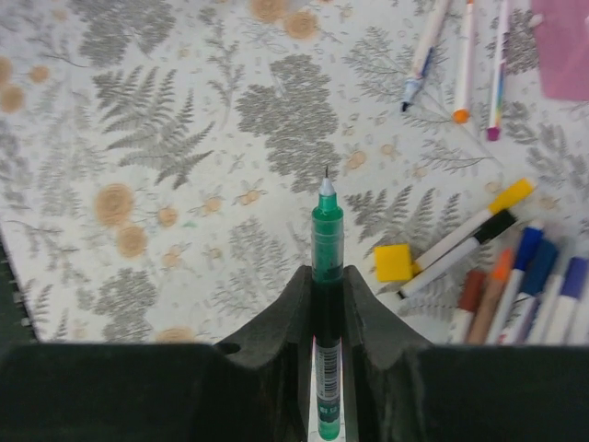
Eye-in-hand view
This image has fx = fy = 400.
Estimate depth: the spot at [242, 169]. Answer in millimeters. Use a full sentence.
In camera coordinates, the spot at [242, 169] has a depth of 355 mm.
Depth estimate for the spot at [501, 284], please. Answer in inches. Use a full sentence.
The spot at [501, 284] appears at a camera distance of 10.8 in.
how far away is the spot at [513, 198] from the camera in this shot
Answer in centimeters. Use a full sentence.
In camera coordinates, the spot at [513, 198] has a depth of 28.3 cm.
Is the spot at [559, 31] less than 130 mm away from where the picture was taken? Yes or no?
No
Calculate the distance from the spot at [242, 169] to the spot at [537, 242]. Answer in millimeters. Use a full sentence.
A string stretched from the spot at [242, 169] to the spot at [537, 242] would measure 243 mm.
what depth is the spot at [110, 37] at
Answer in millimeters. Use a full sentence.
The range from the camera to the spot at [110, 37] is 420 mm.
